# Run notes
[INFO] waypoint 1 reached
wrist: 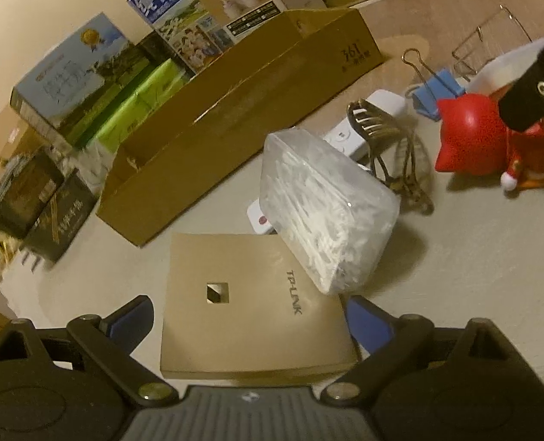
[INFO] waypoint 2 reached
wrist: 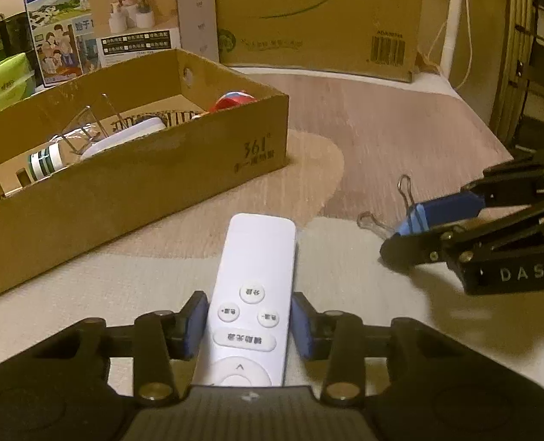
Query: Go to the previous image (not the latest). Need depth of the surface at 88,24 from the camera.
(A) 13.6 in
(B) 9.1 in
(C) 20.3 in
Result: C
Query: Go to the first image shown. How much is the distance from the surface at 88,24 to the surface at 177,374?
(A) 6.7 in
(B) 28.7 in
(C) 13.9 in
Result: B
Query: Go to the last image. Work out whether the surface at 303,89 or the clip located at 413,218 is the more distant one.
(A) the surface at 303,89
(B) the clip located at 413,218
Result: A
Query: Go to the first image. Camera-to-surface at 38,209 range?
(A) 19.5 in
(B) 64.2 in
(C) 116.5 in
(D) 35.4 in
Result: A
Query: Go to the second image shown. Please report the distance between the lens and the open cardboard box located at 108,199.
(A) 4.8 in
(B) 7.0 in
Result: B
